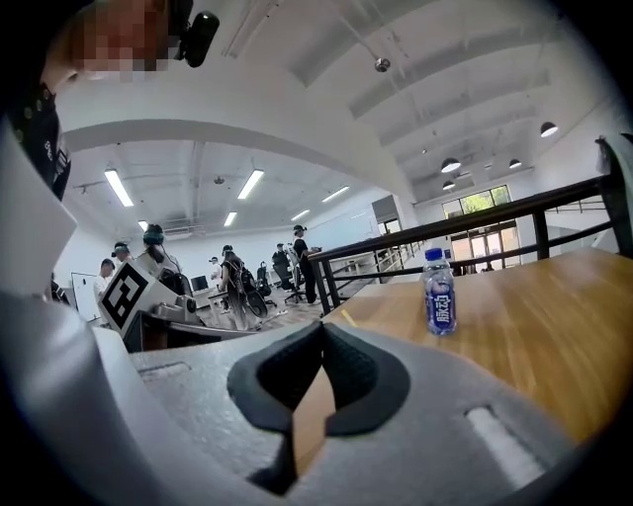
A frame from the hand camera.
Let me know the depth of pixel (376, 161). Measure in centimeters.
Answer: 307.6 cm
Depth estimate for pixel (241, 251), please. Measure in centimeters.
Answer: 572.9 cm
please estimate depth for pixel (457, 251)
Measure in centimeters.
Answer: 570.7 cm
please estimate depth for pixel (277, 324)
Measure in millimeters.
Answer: 2525 mm
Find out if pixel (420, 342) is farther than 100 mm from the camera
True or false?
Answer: True
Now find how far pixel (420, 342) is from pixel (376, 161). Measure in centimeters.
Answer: 377.4 cm
